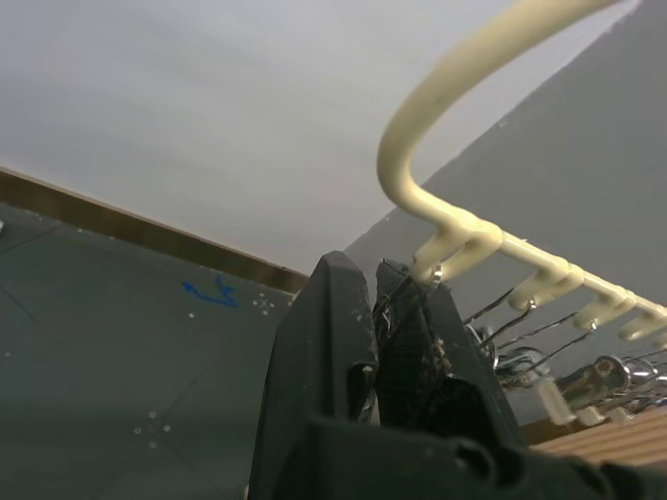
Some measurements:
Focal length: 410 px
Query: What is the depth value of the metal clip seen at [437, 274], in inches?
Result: 3.2 inches or so.
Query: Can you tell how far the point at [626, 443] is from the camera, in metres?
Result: Approximately 0.456 metres.
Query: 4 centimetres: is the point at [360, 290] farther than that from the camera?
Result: Yes.
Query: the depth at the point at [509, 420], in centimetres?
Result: Around 6.1 centimetres.
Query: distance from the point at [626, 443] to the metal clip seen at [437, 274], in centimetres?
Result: approx 53.3 centimetres
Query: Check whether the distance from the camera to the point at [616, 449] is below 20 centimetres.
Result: No.
